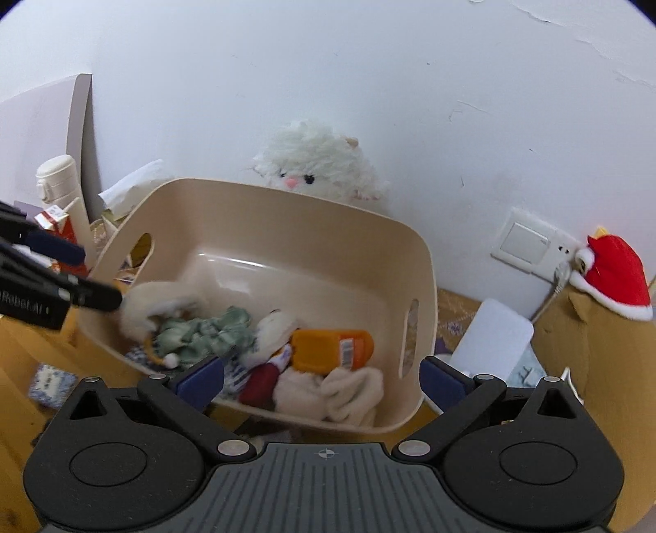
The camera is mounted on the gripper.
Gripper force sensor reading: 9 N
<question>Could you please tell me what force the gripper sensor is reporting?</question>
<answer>9 N</answer>
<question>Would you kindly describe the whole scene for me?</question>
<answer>A beige basket holding soft items and an orange bottle sits on a wooden surface against a white wall. A fluffy white toy peeks out from behind it, and a red and white hat-like item is on the right. Dark gripper parts are visible along the bottom and left of the view.</answer>
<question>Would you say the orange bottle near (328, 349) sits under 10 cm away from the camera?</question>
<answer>no</answer>
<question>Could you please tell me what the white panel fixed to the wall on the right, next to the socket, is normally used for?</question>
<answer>Switching lights or power on and off</answer>
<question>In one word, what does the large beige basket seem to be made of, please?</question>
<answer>Plastic</answer>
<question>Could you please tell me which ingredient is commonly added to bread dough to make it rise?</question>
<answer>Yeast</answer>
